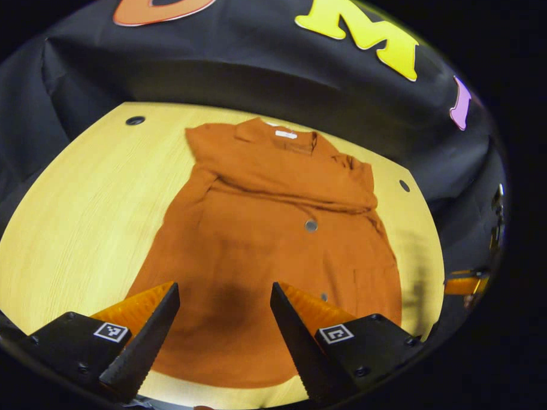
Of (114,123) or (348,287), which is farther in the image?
(114,123)

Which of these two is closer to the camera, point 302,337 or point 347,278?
point 302,337

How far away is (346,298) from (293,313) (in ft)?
0.588

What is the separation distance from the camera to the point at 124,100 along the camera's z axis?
1.265 ft

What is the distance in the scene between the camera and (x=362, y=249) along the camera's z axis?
29.4cm

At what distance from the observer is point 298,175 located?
1.077 ft

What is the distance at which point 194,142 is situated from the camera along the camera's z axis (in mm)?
326

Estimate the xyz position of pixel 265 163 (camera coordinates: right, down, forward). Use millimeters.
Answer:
(-13, -81, 327)

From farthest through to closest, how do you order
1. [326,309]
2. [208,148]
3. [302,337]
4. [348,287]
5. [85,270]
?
[208,148], [348,287], [85,270], [326,309], [302,337]

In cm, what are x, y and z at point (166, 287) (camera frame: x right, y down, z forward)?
(-7.5, 7.0, 11.2)

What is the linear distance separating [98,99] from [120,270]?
643 mm

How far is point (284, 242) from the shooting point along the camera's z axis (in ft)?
0.845

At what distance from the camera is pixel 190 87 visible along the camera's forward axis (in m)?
0.380

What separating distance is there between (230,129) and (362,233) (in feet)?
1.168

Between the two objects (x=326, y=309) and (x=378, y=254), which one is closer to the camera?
(x=326, y=309)

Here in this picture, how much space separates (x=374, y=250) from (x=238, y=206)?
9.92 inches

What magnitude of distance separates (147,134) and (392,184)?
66.4 centimetres

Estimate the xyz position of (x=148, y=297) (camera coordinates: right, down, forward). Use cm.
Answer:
(-7.9, 7.1, 9.2)

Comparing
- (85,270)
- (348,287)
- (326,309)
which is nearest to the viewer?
(326,309)

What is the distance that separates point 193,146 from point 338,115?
40.4cm

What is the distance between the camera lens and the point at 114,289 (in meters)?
0.149

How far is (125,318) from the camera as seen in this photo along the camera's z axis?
0.204 ft

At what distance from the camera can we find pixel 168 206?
0.245 meters
